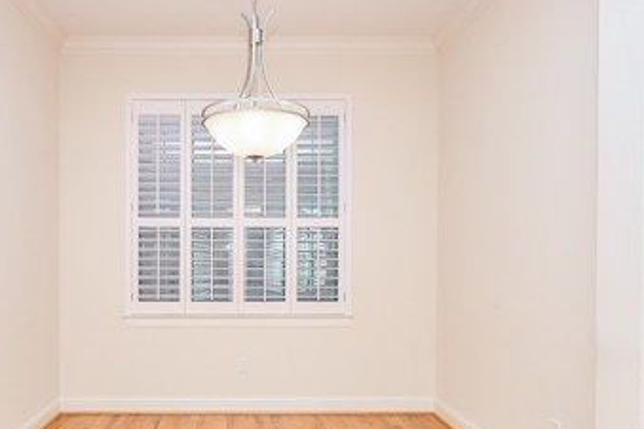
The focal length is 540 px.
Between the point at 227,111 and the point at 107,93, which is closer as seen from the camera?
the point at 227,111

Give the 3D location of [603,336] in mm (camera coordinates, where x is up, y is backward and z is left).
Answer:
(-488, -2258, -1082)

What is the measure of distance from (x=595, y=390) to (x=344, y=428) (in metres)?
2.05

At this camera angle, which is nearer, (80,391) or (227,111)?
(227,111)

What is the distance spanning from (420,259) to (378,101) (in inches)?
52.6

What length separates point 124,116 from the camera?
169 inches

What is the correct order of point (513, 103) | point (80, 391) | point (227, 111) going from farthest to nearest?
point (80, 391)
point (513, 103)
point (227, 111)

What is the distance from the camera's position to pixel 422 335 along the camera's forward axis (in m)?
4.52

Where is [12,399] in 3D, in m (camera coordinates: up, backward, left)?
(-1.19, -3.18, 1.99)

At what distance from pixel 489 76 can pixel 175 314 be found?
113 inches

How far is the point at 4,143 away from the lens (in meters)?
3.17

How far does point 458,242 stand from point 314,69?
1.80 m

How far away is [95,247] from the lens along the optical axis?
4.18 meters

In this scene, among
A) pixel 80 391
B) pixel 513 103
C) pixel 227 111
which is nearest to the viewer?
pixel 227 111

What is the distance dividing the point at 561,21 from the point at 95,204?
133 inches

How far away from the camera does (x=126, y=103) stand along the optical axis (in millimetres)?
4298

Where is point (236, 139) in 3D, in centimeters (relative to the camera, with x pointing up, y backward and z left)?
(34, -247, 40)

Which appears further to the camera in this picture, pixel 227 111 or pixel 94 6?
pixel 94 6

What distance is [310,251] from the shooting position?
448cm

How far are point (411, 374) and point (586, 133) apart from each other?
2474 mm

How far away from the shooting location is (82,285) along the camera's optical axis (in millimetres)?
4139

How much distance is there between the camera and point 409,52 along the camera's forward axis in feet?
15.2

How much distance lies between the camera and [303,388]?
4.34 m
